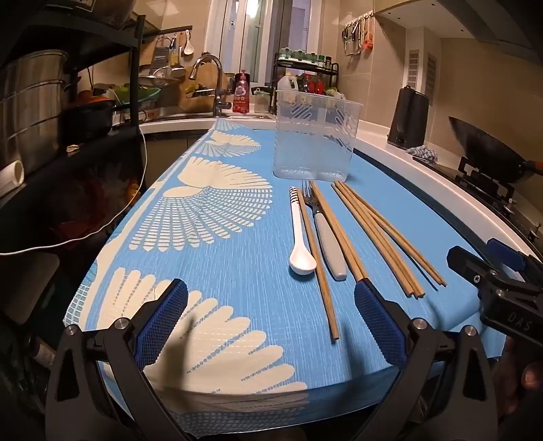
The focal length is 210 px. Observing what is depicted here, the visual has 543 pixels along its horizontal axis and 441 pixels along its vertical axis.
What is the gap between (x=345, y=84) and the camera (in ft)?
3.283

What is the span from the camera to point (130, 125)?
0.638 m

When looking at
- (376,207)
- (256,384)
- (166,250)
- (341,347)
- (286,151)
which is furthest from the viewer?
(286,151)

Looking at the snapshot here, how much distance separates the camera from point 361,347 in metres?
0.113

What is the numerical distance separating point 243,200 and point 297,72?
4.066 ft

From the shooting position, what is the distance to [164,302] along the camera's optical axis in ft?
0.271

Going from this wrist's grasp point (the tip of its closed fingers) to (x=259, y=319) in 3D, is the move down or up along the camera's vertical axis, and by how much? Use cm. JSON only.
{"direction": "down", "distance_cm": 3.2}

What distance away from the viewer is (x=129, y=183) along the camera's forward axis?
29.24 inches

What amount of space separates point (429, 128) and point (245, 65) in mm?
1214

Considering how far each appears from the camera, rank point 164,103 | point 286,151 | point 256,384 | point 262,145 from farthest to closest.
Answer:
point 164,103 → point 262,145 → point 286,151 → point 256,384

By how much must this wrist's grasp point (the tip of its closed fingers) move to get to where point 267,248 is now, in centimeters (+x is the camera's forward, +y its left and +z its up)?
(6.7, 0.4, 0.8)

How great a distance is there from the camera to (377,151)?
51.2 cm

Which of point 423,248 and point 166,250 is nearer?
point 166,250

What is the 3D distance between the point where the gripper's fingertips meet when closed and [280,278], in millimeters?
39

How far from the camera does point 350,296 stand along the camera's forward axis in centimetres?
15.2

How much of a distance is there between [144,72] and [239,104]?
2.399 ft

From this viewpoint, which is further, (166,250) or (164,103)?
(164,103)

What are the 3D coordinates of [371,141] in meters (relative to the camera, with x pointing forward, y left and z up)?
(0.609, -0.333, 0.266)

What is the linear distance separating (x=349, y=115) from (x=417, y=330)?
0.349 m

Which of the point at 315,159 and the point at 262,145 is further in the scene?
the point at 262,145

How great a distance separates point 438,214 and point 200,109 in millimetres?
1287

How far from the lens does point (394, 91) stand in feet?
2.633

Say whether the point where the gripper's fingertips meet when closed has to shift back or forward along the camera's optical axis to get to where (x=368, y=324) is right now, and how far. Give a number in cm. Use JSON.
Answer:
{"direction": "back", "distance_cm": 4.0}

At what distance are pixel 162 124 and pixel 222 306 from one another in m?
0.809

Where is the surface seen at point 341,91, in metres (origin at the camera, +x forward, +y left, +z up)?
(1.049, -0.429, 0.794)

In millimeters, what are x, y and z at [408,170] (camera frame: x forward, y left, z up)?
(399, -315, 115)

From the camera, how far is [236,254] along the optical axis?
7.32 inches
